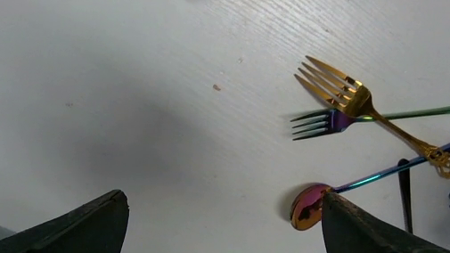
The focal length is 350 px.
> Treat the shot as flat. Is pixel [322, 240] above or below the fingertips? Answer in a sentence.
Pixel [322, 240] appears below the fingertips in the shot.
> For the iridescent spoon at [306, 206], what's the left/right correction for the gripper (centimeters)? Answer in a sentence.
I need to move sideways to line up with the iridescent spoon at [306, 206], and the move is 6.9 cm to the right.
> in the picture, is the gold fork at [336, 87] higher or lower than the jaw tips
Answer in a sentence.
The gold fork at [336, 87] is higher in the picture.
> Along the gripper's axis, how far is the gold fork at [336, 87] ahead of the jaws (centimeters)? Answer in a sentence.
Along where the gripper points, the separation between its tips and the gold fork at [336, 87] is 15.3 cm.
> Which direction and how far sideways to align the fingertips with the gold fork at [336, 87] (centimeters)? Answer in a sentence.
The lateral offset of the gold fork at [336, 87] from the gripper fingertips is 8.9 cm to the right.
